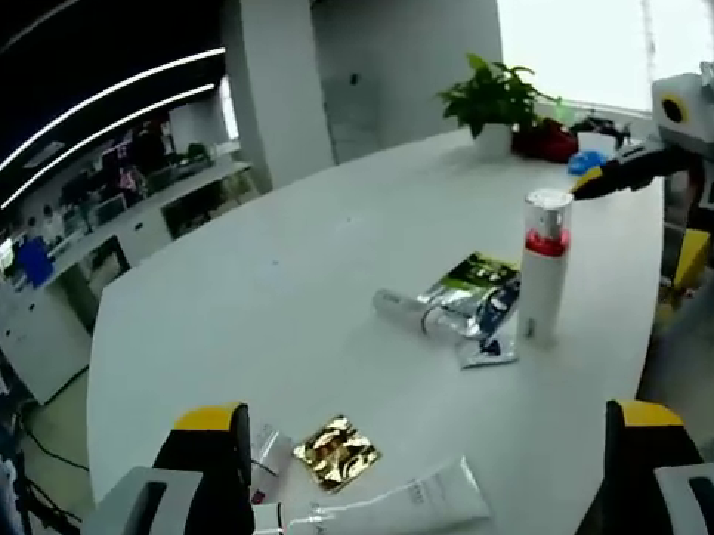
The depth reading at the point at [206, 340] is 439 mm.
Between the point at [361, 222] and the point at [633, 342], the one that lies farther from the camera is the point at [361, 222].
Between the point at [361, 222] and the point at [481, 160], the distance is 558 mm.
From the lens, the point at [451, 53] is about 2010 mm away.
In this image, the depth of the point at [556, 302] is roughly 251 mm.
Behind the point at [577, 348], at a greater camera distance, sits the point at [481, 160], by 690 mm.
